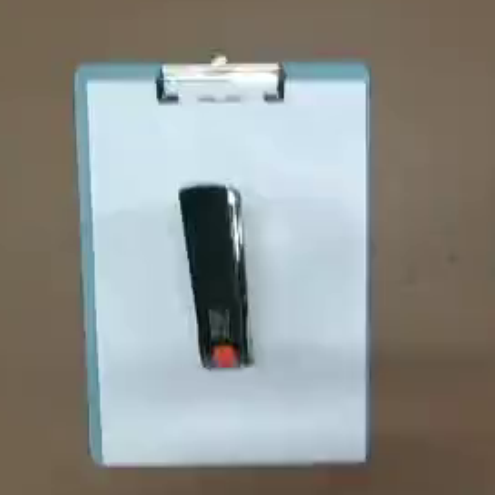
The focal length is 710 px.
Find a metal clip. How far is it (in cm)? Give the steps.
Location: (204, 82)
Opposite edges: (157, 79), (282, 77)
Span in pixels = √((282 − 157)² + (79 − 77)²) = 125 px
True span ≈ 9.4 cm
Depth = focal length × true span / span in pixels = 710 × 9.4 / 125 = 53.4 cm
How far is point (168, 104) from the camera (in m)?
0.53
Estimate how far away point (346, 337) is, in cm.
55.3
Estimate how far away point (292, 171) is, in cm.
53.6
